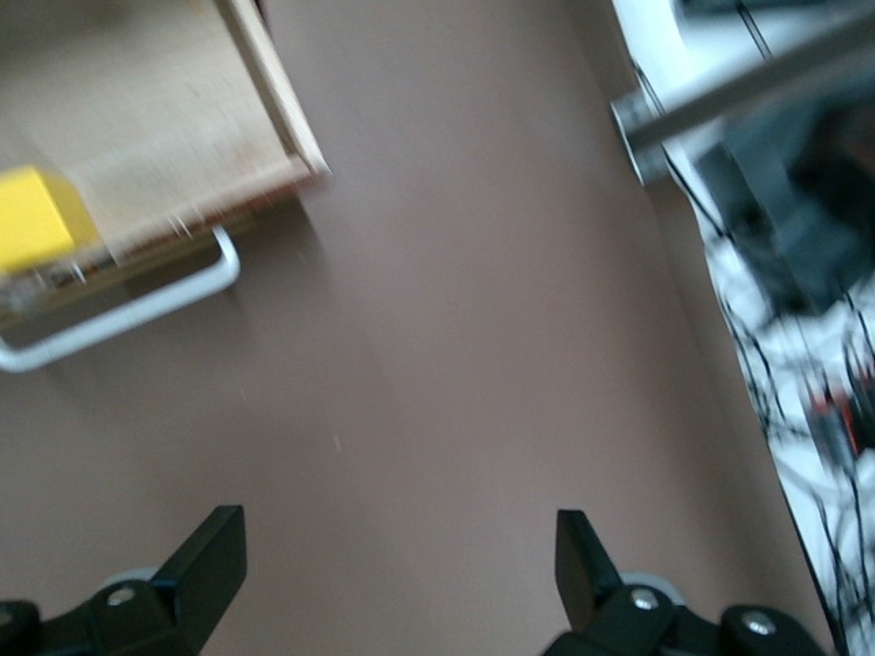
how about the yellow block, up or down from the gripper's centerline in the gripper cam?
up
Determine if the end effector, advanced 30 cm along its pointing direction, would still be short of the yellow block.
no
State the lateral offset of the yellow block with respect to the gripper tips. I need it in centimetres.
left 22.4
